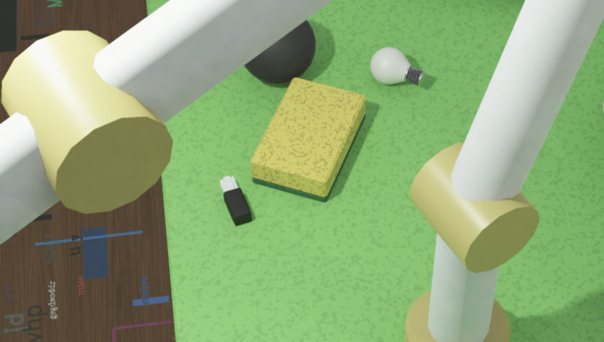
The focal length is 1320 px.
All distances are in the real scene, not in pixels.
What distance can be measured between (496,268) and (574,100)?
0.302 metres

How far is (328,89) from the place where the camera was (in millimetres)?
1106

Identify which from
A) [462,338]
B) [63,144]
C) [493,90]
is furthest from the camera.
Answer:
[462,338]

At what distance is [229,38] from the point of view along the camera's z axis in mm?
585

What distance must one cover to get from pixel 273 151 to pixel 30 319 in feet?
2.726

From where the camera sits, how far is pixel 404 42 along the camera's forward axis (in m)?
1.180

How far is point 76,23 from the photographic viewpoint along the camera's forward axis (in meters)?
2.156

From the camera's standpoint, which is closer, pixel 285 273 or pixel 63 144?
pixel 63 144

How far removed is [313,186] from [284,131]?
55 mm

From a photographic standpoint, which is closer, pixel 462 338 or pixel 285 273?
pixel 462 338

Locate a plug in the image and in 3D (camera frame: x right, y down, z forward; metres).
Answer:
(235, 201), at (-0.053, 0.025, 1.051)

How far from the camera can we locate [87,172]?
0.577 metres

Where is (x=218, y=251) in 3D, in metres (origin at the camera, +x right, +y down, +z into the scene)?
(-0.066, 0.063, 1.036)

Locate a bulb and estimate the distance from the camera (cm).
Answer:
(394, 68), 112.4 cm

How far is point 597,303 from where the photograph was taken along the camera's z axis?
99.8cm

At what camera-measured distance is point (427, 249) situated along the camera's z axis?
3.389ft

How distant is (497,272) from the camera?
88.3 cm

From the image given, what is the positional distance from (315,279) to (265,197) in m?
0.090

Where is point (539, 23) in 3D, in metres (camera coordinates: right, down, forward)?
(0.131, -0.081, 0.732)
